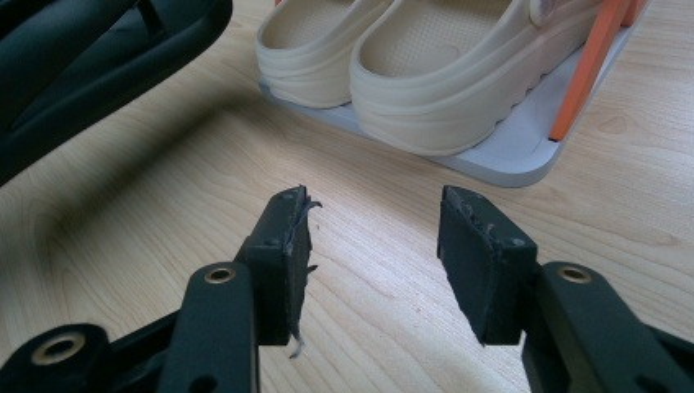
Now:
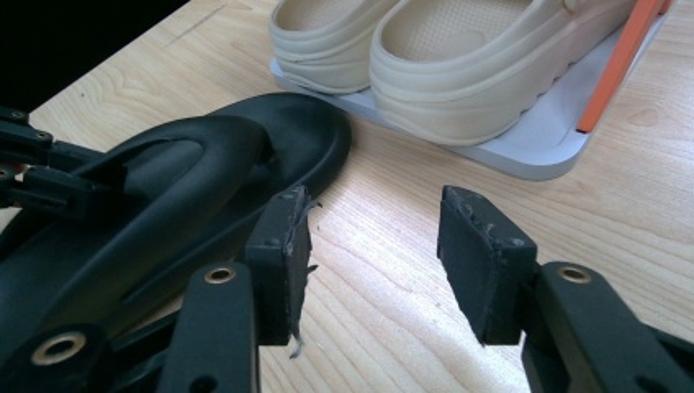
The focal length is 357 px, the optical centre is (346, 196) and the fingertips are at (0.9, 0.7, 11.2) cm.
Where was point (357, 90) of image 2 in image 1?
[340, 105]
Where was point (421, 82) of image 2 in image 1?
[398, 96]
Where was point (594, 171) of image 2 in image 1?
[567, 177]
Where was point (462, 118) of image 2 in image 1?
[439, 130]
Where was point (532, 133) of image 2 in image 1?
[507, 142]
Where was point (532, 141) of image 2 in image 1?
[507, 150]
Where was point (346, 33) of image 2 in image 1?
[328, 50]
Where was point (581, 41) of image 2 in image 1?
[551, 54]
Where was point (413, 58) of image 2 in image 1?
[391, 73]
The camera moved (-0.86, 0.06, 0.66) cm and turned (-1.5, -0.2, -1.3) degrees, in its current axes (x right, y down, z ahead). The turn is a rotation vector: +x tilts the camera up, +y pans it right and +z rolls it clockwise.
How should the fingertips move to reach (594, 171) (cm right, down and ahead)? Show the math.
Match in image 1: (567, 177)
Lens distortion: small
Without the rotation = (567, 177) rotated by (1.5, 0.2, 1.3) degrees = (570, 173)
Disparity in x = 570 - 594 = -24 px
Pixels from centre = 570 - 346 = 224 px
Depth = (focal length · move right - pixels from centre · move ahead) / disparity = (357 · (-0.86) - 224 · 0.66) / (-24) = (-307.02 - 147.84) / (-24) = -454.86 / (-24) = 19.0 cm
Right of the camera ≈ 13.4 cm
Down from the camera ≈ -1.3 cm
Offset = (right, down, depth) - fingertips = (13.4, -1.3, 19.0) - (0.9, 0.7, 11.2) = (12.5, -2.0, 7.8) cm
Would the fingertips close on that exact spot? no
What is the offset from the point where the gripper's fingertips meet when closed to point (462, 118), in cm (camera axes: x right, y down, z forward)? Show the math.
Match in image 1: (439, 130)
Lens distortion: small
Without the rotation = (439, 130) rotated by (1.5, 0.2, 1.3) degrees = (442, 122)
Disparity in x = 442 - 462 = -20 px
Pixels from centre = 442 - 346 = 96 px
Depth = (focal length · move right - pixels from centre · move ahead) / disparity = (357 · (-0.86) - 96 · 0.66) / (-20) = (-307.02 - 63.36) / (-20) = -370.38 / (-20) = 18.5 cm
Right of the camera = (x - centre x) · depth / focal length = (462 - 346) · 18.5 / 357 = 6.0 cm
Down from the camera = (y - centre y) · depth / focal length = (118 - 196) · 18.5 / 357 = -4.0 cm
Offset = (right, down, depth) - fingertips = (6.0, -4.0, 18.5) - (0.9, 0.7, 11.2) = (5.1, -4.7, 7.3) cm
Would the fingertips close on that exact spot? no
